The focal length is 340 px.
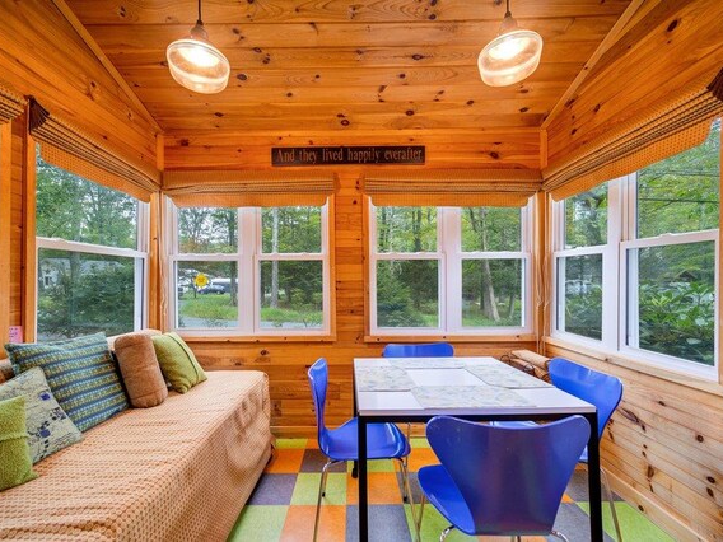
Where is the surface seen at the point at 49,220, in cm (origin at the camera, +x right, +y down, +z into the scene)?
(-181, -29, 192)

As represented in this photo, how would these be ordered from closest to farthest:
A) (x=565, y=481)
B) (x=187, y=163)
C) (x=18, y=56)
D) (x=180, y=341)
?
1. (x=565, y=481)
2. (x=18, y=56)
3. (x=180, y=341)
4. (x=187, y=163)

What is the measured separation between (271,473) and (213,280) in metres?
1.64

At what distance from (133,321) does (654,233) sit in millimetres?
3697

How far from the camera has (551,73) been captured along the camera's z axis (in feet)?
8.08

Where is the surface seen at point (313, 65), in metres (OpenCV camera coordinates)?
(-0.34, -1.43, 2.36)

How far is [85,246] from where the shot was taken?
218 centimetres

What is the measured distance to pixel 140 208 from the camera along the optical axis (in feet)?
9.19

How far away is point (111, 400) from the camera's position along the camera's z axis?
5.77 ft

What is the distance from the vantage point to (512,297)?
3090 millimetres

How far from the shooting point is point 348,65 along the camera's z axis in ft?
7.75

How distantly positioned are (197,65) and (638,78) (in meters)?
2.48

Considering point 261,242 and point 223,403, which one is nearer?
point 223,403

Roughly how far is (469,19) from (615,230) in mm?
1633

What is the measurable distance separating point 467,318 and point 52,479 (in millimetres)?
2797

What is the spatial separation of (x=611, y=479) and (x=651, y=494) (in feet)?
0.98

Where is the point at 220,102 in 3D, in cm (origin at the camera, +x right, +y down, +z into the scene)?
(-110, -131, 262)

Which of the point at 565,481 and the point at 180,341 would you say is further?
the point at 180,341

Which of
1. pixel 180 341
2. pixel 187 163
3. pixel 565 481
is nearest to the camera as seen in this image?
pixel 565 481

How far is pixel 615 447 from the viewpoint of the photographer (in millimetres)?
2187

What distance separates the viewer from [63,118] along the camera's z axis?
190cm

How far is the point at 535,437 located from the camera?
1.05m
